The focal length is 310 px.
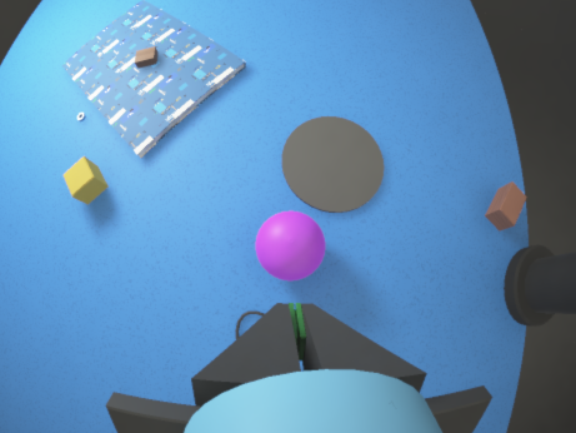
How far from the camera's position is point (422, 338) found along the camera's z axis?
259 mm

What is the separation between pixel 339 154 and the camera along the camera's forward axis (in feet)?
0.967

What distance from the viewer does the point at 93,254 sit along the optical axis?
270mm

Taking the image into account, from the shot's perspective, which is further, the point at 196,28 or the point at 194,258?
the point at 196,28

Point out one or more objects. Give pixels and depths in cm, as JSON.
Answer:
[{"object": "ball", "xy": [290, 245], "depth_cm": 22.0}, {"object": "book", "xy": [155, 86], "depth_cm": 30.4}, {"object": "coaster", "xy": [332, 164], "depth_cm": 29.2}, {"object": "block", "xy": [85, 180], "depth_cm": 25.5}]

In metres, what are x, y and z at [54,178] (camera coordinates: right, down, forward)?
(-0.276, -0.046, 0.288)

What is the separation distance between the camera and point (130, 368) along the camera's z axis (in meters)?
0.245

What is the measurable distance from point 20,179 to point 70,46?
0.223 metres

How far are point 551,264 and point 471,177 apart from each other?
13.0 cm

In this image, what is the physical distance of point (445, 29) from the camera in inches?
13.90

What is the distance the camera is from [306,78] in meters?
0.321

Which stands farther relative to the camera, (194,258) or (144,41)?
(144,41)

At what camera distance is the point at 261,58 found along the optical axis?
32.7cm

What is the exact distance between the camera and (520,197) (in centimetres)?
26.4

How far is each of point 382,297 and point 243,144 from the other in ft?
0.656

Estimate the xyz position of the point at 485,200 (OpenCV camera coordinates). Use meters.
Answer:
(0.219, -0.017, 0.292)

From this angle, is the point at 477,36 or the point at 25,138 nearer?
the point at 25,138

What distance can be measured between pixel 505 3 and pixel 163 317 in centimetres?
231.1
